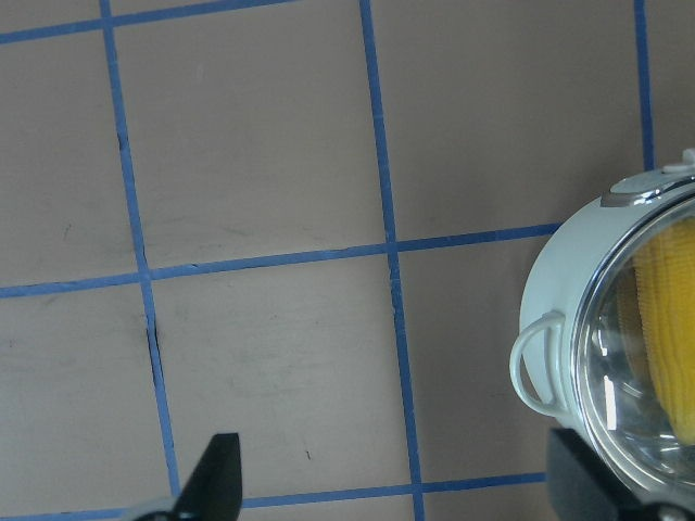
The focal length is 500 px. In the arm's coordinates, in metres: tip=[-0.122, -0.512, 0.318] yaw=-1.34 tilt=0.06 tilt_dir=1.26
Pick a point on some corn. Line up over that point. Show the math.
Corn: pixel (665, 263)
Where the gripper would land: (381, 297)
Gap right in the picture ≈ 0.210 m
Gap up in the picture ≈ 0.039 m
Picture right, in the arm's axes = (cos(yaw), sin(yaw)) = (cos(-1.34), sin(-1.34)) = (0.229, -0.973)
Picture up, in the arm's axes = (-sin(yaw), cos(yaw)) = (0.973, 0.229)
Move = gap right × picture right + gap up × picture up = 0.210 × (0.229, -0.973) + 0.039 × (0.973, 0.229) = (0.086, -0.195) m
Target = tip + move = (-0.122, -0.512) + (0.086, -0.195) = (-0.036, -0.707) m
Length of the move = √(0.086² + (-0.195)²) = 0.213 m
Lined up already (within 0.02 m)? 0.213 ≥ 0.02, so no
